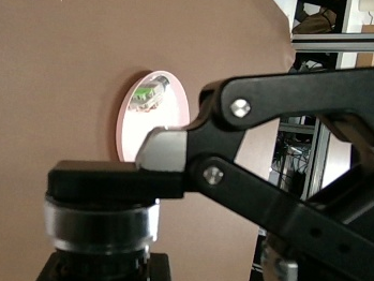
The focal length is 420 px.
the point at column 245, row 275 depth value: 114.7cm.
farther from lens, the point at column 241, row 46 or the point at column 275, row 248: The point at column 241, row 46.
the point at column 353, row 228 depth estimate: 13.5cm.
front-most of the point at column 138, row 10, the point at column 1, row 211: The point at column 1, row 211.
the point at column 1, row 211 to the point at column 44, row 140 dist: 9.6cm.
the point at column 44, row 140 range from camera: 47.7cm.
